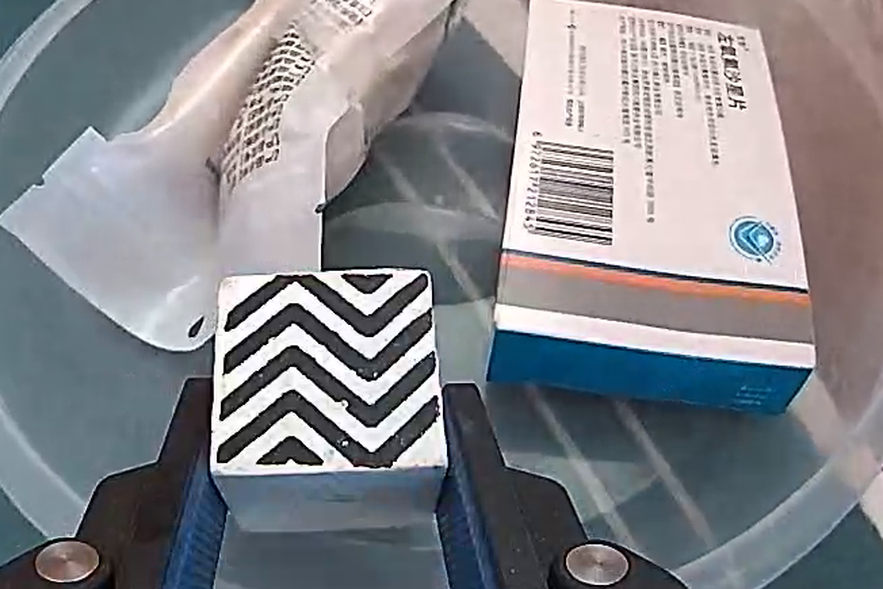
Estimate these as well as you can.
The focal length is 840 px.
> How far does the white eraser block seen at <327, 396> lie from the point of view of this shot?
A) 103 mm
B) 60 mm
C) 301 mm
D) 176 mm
A)
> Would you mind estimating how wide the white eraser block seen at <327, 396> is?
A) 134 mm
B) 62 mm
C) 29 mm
C)
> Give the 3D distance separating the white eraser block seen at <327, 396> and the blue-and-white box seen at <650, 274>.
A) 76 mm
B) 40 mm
A)
